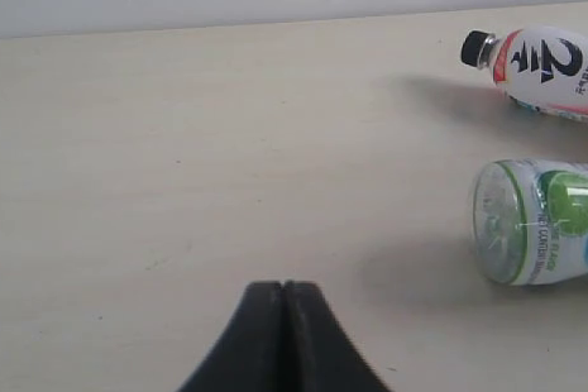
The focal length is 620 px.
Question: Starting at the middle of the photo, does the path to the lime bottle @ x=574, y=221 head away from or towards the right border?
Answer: towards

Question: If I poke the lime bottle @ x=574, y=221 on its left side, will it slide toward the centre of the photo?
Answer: no

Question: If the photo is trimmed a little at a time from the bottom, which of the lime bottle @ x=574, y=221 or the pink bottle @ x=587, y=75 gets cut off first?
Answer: the lime bottle

